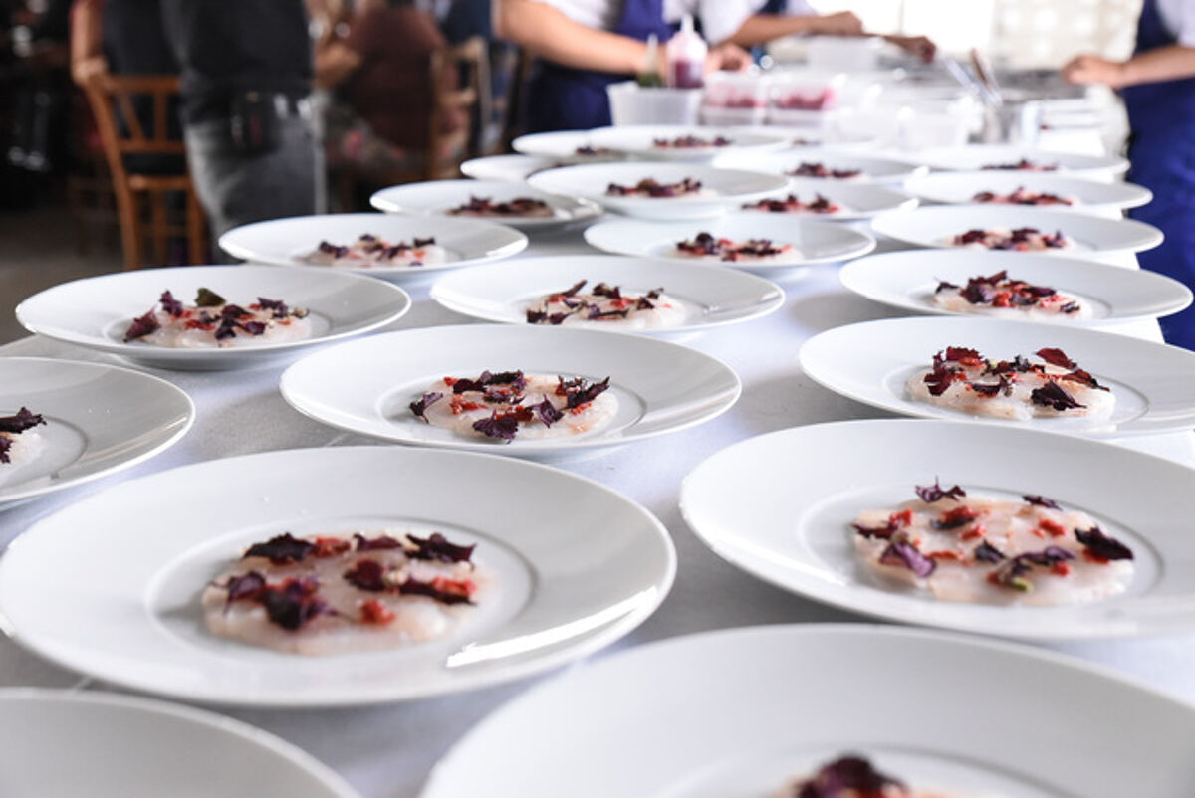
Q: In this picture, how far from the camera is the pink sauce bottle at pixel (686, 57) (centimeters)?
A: 361.5 centimeters
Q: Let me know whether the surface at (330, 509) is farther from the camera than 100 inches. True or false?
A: false
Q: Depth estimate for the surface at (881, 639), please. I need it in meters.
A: 1.611 meters
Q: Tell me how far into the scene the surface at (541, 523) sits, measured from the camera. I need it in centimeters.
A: 179.8 centimeters
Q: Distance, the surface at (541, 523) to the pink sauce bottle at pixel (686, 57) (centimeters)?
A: 200.5 centimeters
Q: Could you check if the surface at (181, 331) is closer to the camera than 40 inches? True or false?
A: false
